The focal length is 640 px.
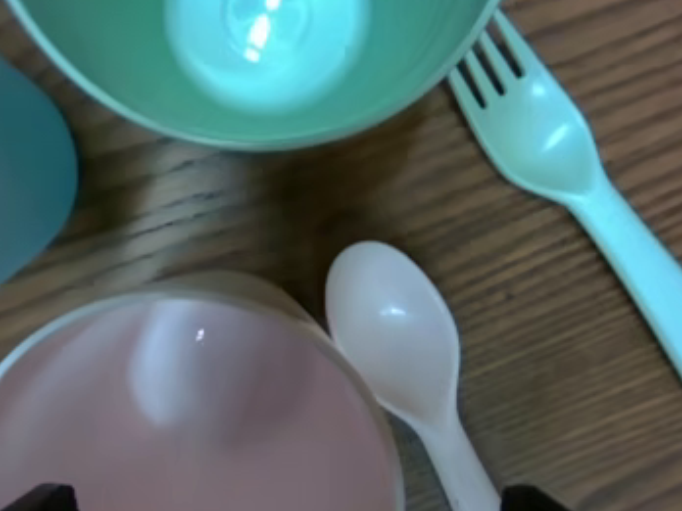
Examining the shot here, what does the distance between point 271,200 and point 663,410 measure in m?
0.133

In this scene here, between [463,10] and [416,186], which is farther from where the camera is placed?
[416,186]

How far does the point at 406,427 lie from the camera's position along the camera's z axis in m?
0.192

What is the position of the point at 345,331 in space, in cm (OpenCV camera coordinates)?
(0.1, 2.1, 17.3)

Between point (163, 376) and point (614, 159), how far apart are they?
0.458 ft

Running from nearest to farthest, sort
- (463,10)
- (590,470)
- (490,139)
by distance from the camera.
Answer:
(463,10), (490,139), (590,470)

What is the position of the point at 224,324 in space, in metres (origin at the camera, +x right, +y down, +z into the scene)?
(-0.033, 0.019, 0.176)

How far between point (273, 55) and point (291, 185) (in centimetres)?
3.5

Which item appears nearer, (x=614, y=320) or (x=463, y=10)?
(x=463, y=10)

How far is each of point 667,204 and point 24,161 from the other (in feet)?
0.552

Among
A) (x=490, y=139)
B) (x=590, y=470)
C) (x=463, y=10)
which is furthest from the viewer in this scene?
(x=590, y=470)

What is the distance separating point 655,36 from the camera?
18.3cm

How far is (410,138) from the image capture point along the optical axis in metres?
0.180

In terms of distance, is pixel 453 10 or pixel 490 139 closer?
pixel 453 10

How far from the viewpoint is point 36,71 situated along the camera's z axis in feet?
0.553

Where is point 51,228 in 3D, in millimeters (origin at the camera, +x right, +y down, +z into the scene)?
(-73, -7, 154)

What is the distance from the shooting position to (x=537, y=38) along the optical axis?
0.180 m

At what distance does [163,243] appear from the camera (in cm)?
17.8

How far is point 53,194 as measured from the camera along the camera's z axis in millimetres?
143

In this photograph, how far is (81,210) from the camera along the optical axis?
0.574ft

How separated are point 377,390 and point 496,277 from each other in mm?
48

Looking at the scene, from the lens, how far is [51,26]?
9.5 cm

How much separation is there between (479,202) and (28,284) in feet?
0.431
